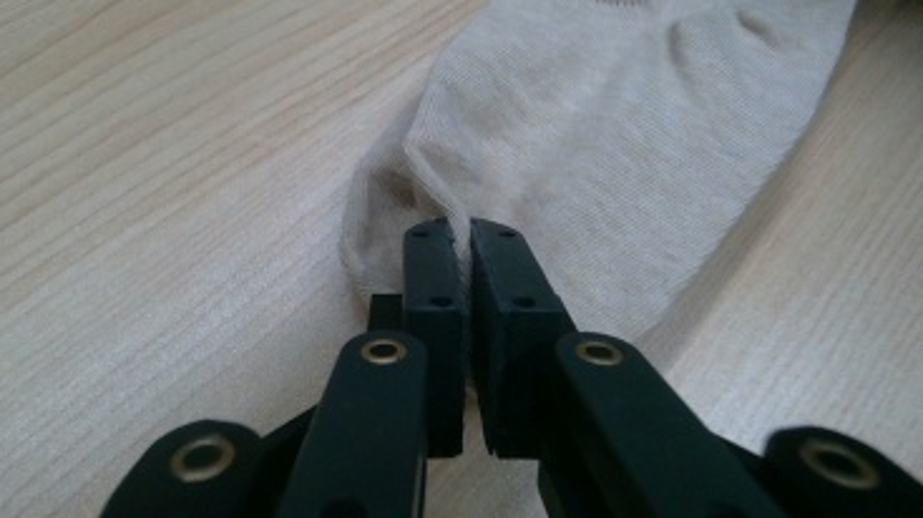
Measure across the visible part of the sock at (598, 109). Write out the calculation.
Actual span ≈ 9.0 cm
Endpoints: (479, 17), (738, 217)
Span in the image = √((738 − 479)² + (217 − 17)²) = 327 px
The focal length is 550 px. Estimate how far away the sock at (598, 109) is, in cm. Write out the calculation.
Depth = focal length × actual span / span in the image = 550 × 9.0 / 327 = 15.1 cm
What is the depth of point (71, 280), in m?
0.130
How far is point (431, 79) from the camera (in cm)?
14.1
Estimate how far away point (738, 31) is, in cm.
16.8
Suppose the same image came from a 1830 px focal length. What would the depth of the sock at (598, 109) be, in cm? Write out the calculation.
Depth = focal length × actual span / span in the image = 1830 × 9.0 / 327 = 50.4 cm
